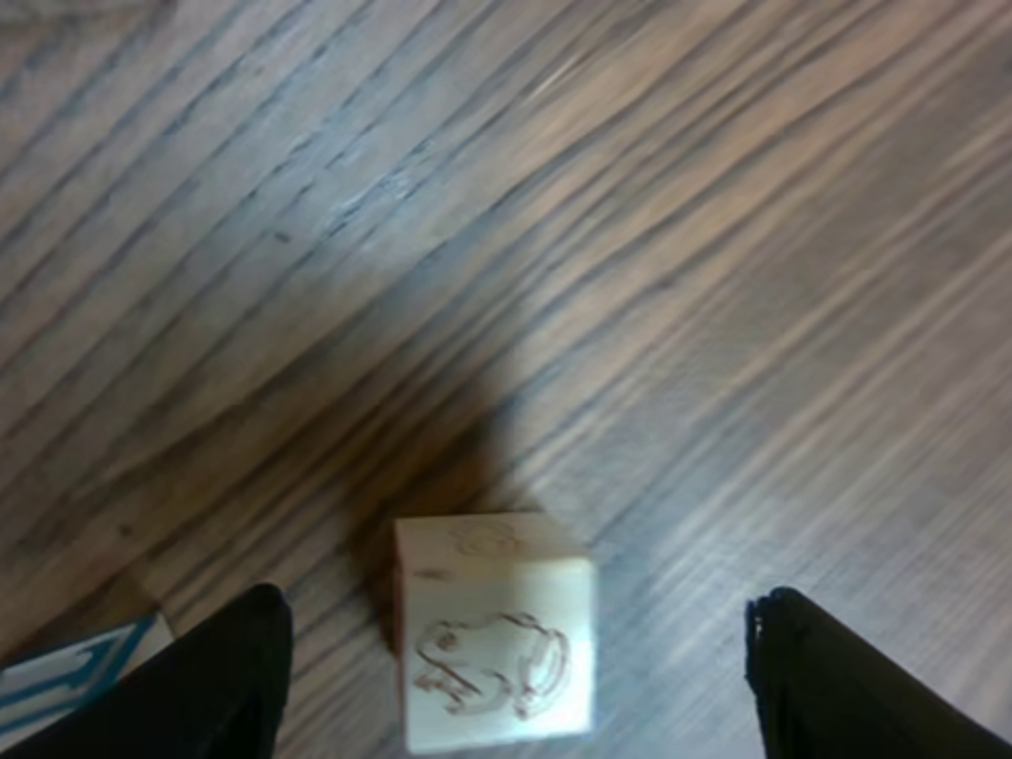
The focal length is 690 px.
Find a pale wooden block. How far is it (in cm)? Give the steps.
Location: (496, 654)
Opposite edges: (395, 636), (593, 628)
Span in the image = √((593 - 395)² + (636 - 628)²) = 198 px
Actual span ≈ 3.1 cm
Depth = focal length · actual span / span in the image = 690 · 3.1 / 198 = 10.8 cm
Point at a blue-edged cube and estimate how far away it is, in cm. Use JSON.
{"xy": [30, 686], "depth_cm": 11.0}
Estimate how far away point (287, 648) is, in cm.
9.8
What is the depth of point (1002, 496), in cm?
16.4
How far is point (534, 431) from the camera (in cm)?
13.7
